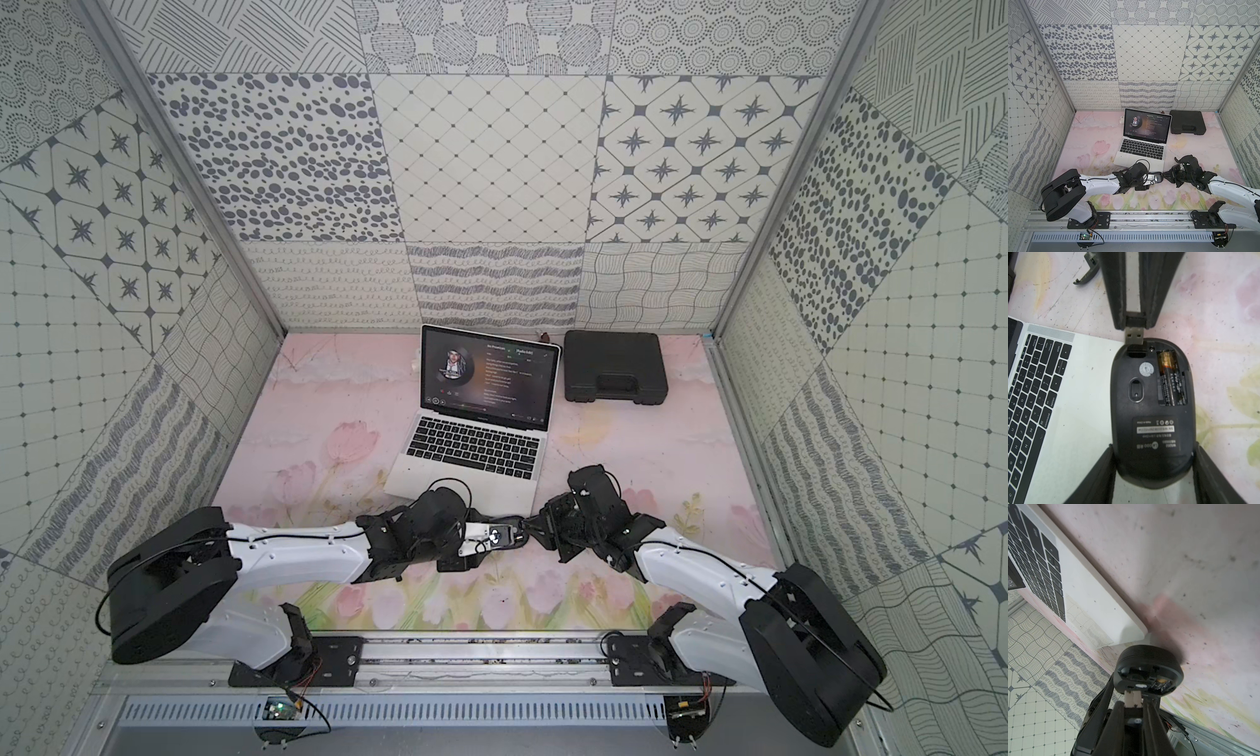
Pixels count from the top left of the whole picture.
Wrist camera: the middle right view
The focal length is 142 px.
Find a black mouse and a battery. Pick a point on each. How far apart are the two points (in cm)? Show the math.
Black mouse: pixel (1151, 426), depth ≈ 8.5 cm
Battery: pixel (1169, 378), depth ≈ 9.3 cm
Gap across the image ≈ 2.9 cm
Depth gap = 9.3 − 8.5 = 0.8 cm
Distance = √(gap across the image² + depth gap²) = √(2.9² + 0.8²) = 3.0 cm
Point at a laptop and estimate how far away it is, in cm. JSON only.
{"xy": [1085, 393], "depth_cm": 15.1}
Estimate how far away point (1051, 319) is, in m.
0.21
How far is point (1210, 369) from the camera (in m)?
0.12
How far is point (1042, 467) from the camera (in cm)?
15.9
